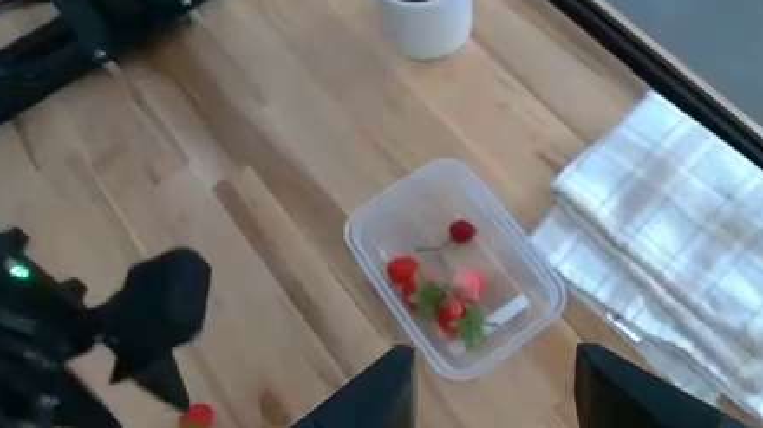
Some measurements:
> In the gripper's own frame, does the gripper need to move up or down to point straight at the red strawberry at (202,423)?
down
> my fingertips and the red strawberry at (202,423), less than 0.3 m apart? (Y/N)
N
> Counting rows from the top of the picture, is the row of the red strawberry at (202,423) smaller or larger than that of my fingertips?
larger
